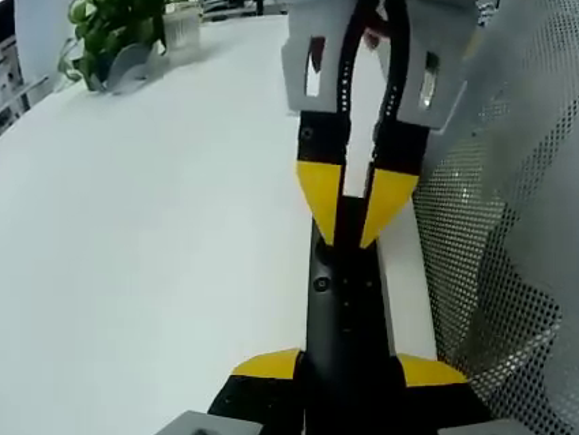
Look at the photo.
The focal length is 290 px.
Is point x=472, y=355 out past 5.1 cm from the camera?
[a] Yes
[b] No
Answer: a
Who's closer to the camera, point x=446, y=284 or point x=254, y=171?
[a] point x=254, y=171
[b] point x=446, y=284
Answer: b
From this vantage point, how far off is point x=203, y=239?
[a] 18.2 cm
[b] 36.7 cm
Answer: a
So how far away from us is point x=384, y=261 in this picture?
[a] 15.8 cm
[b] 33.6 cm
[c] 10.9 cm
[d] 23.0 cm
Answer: a
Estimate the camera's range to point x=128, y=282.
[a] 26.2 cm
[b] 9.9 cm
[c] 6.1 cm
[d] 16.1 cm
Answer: d
